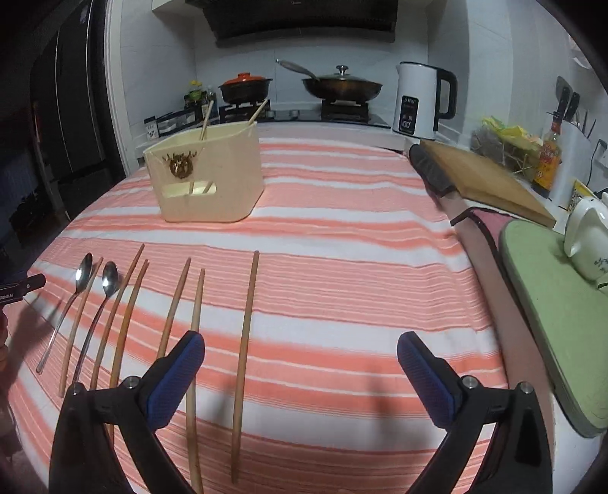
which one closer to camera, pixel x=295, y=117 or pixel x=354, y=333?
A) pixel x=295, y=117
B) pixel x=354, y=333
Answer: B
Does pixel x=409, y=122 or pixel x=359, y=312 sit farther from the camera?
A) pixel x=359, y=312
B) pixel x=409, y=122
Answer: B
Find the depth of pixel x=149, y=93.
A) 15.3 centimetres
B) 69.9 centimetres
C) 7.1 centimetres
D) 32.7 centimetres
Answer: B
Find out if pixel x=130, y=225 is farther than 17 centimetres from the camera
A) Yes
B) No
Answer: A
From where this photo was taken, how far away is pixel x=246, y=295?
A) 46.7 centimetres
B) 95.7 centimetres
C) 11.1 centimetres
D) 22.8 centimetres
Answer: D
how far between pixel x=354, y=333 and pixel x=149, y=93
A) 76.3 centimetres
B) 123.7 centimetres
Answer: B
